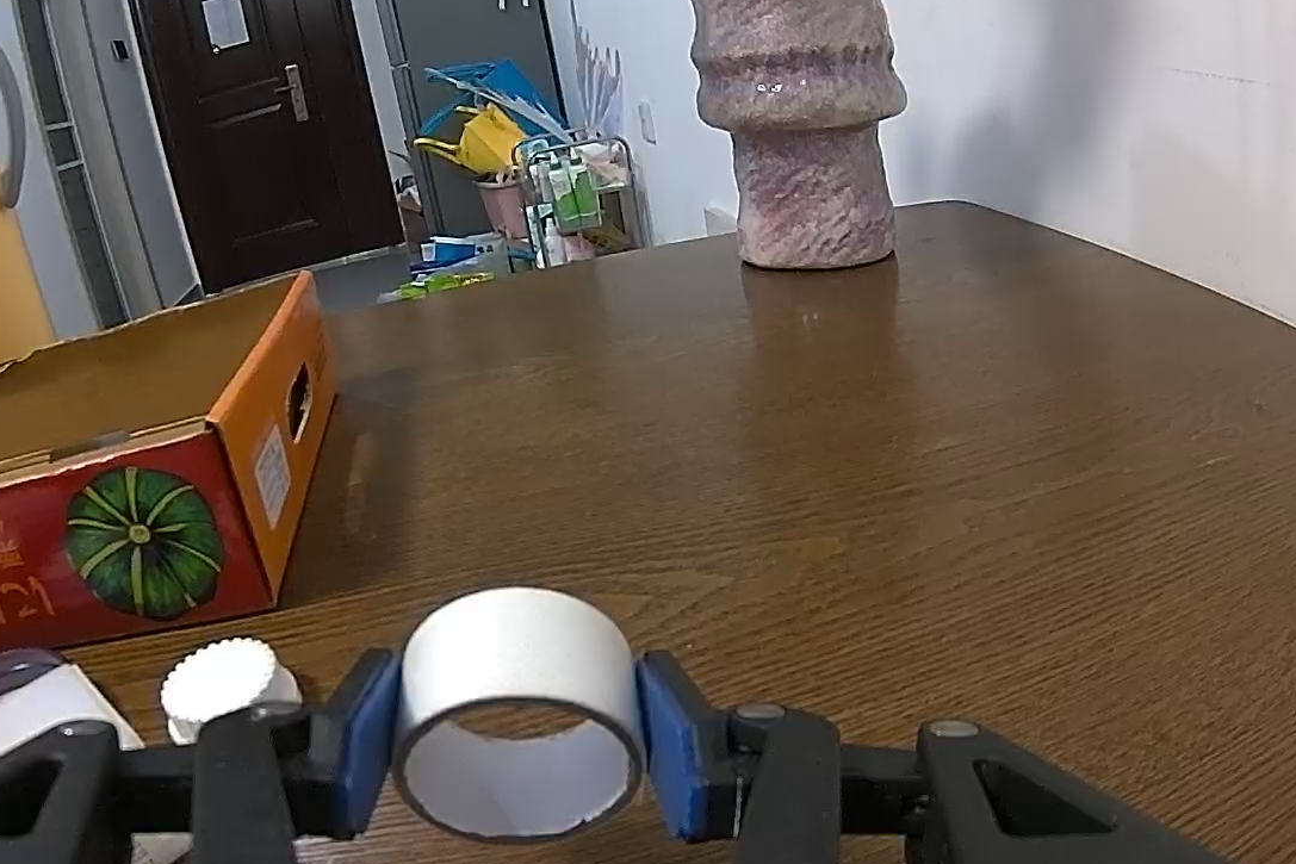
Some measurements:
Would the white tape roll near 513,642 make it through a 6 centimeters-wide passage? Write 1 for yes and 0 for no.
1

Using depth, how far is the box near 101,486 from the white tape roll near 513,642? Reply in plain English.
The real-world distance between the box near 101,486 and the white tape roll near 513,642 is approximately 19.7 centimeters.

Tell me: the box near 101,486 or the white tape roll near 513,642, which is nearer the camera? Reply in plain English.
Depth-wise, of the box near 101,486 and the white tape roll near 513,642, the nearer is the white tape roll.

